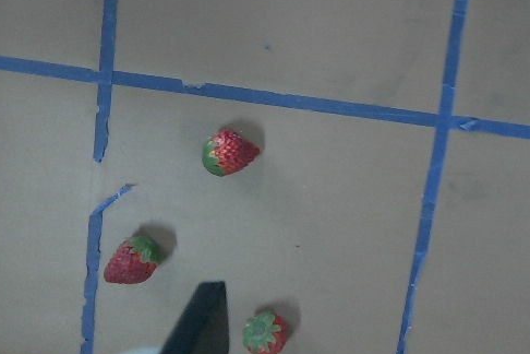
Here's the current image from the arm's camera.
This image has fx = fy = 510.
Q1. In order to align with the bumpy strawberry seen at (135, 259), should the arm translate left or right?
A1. Left

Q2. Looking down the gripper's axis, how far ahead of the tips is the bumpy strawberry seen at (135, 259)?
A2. Approximately 185 mm

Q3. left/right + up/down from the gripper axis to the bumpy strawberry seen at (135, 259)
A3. Left: 157 mm, down: 68 mm

